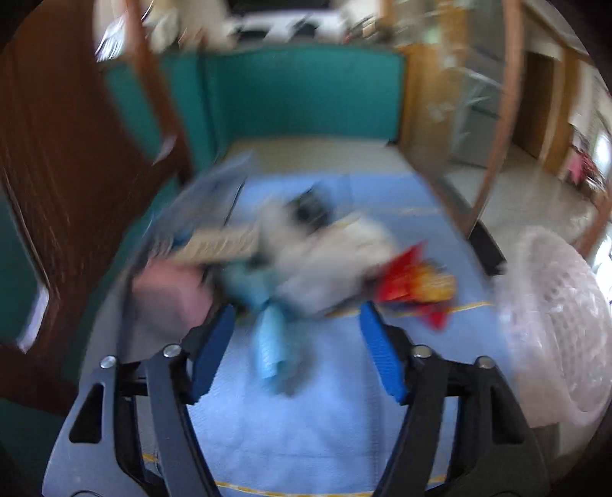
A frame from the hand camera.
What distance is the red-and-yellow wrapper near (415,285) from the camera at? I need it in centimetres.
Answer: 18.4
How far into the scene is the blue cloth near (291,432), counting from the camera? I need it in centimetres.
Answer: 13.1
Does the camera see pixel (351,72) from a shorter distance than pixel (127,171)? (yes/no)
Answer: No.
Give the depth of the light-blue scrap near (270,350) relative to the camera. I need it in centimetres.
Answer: 16.4
